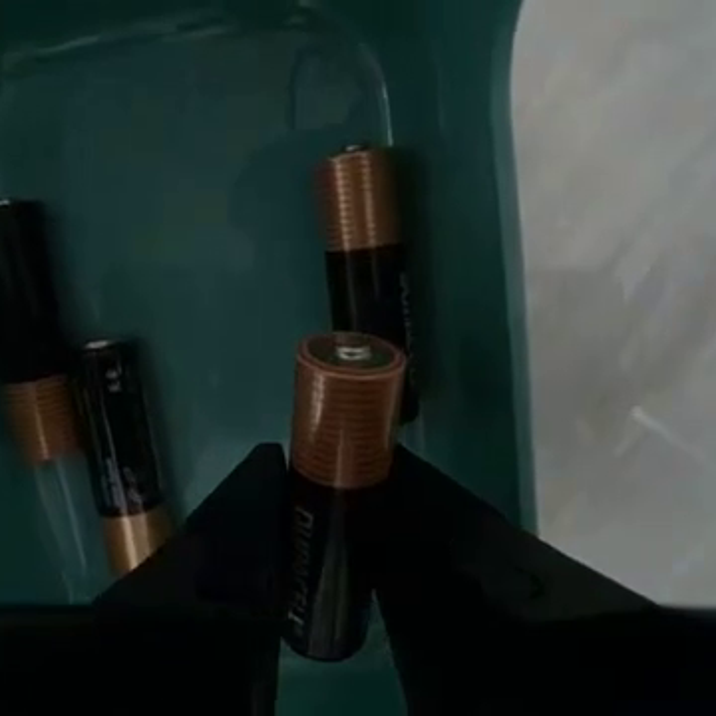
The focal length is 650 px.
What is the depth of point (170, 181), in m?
0.118
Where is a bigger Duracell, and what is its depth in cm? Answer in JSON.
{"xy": [366, 271], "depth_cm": 10.9}
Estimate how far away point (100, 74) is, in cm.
11.4
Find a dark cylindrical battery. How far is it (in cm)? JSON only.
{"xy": [349, 374], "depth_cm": 7.9}
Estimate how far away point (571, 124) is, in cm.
11.2
